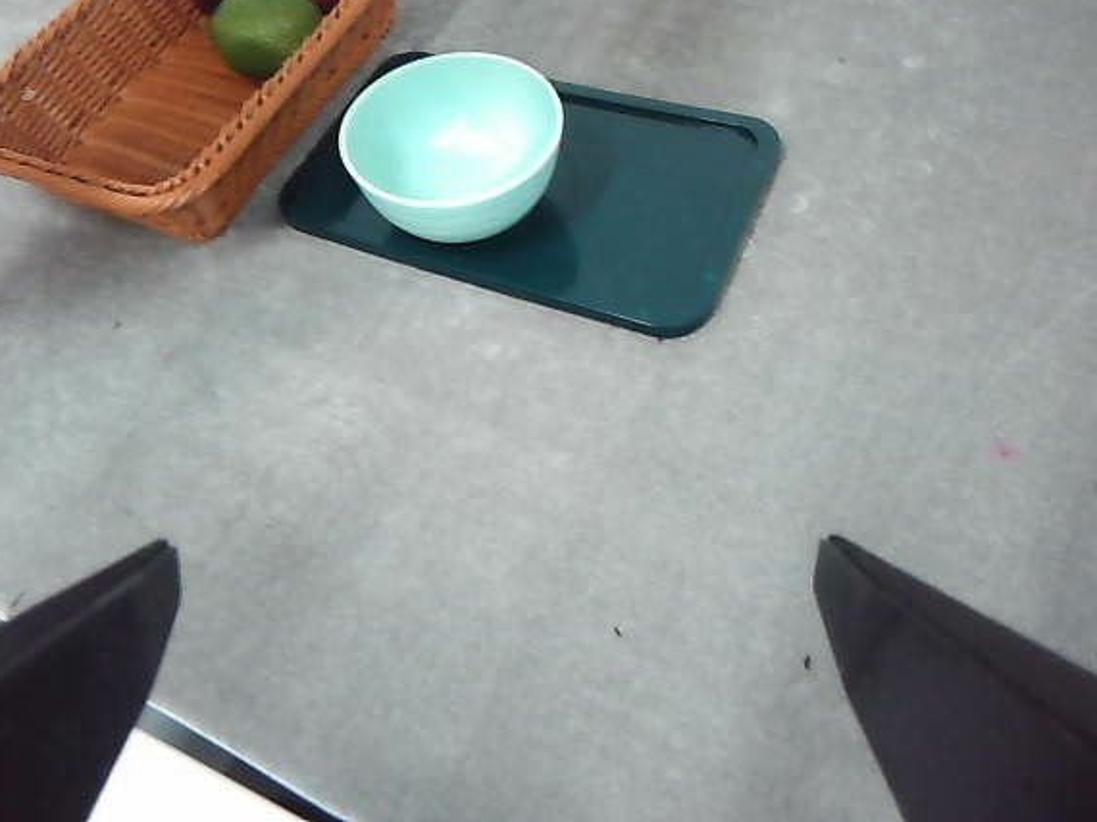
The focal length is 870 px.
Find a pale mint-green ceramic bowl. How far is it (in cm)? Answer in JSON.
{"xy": [449, 143], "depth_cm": 51.1}
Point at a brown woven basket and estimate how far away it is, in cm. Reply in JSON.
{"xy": [116, 110], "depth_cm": 58.9}
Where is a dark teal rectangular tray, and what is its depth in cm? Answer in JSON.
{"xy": [632, 235], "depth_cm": 47.7}
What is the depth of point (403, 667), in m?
0.362
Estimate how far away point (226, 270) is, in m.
0.504
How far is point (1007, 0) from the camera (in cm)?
55.1
